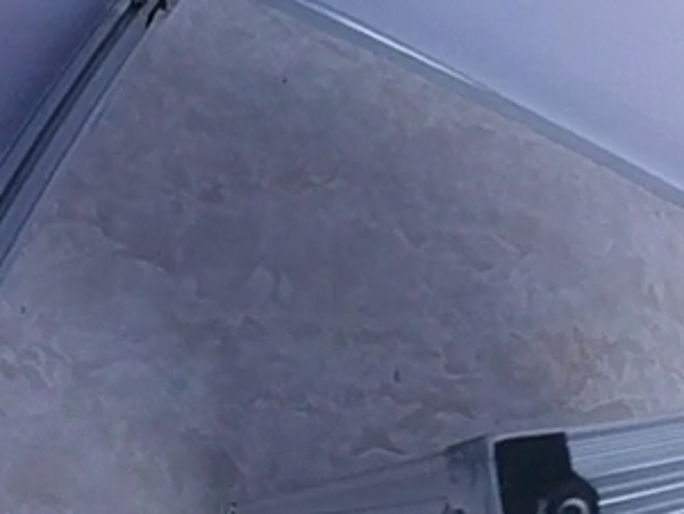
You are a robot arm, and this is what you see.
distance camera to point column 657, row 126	21 inches
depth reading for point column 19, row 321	14 inches
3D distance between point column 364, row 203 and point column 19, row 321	8 inches
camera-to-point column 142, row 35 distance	19 inches
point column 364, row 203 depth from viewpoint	18 inches
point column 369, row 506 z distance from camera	6 inches
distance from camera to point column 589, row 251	19 inches
